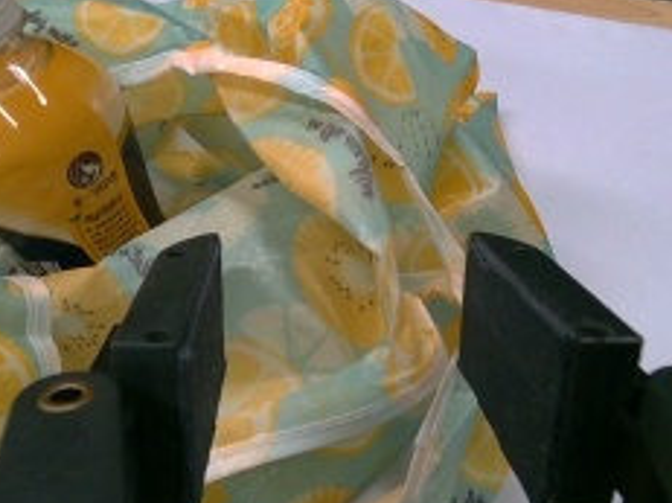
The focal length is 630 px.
- how far is the point at (481, 385) from the point at (100, 318) in real life
- Roughly 116 millimetres.
- What's the depth to the point at (65, 283)?
- I'd say 169 millimetres.
- What's the range from the camera to the point at (373, 82)?
- The camera is 208 millimetres from the point at (373, 82).
- How far off is the point at (208, 399) from the point at (178, 306)?
- 13 millimetres or so.
- What's the depth of the point at (280, 42) in this frame?
- Estimated at 206 millimetres.
